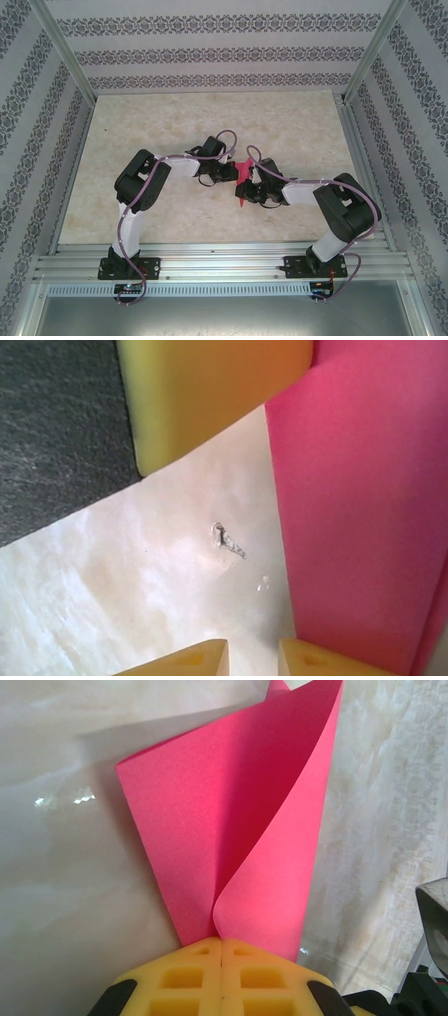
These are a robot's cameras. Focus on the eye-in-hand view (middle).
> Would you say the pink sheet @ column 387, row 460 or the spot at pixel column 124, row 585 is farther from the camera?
the spot at pixel column 124, row 585
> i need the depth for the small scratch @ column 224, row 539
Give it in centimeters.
10.6 cm
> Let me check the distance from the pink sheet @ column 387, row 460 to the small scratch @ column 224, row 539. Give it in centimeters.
4.9 cm
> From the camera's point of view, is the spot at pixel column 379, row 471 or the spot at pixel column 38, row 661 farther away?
the spot at pixel column 38, row 661
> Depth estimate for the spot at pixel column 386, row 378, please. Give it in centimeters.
6.8 cm
